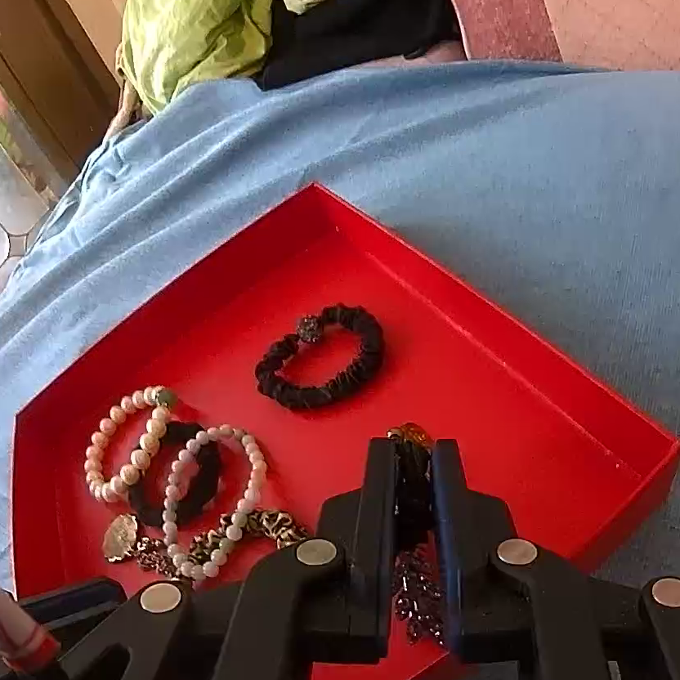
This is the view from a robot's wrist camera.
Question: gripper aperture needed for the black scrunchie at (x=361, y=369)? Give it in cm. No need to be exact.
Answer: 6 cm wide.

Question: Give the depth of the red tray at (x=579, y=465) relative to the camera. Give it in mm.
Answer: It's 153 mm away.

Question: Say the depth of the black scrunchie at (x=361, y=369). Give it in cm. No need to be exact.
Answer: 20 cm.

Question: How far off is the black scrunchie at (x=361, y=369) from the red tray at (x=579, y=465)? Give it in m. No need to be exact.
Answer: About 0.09 m apart.

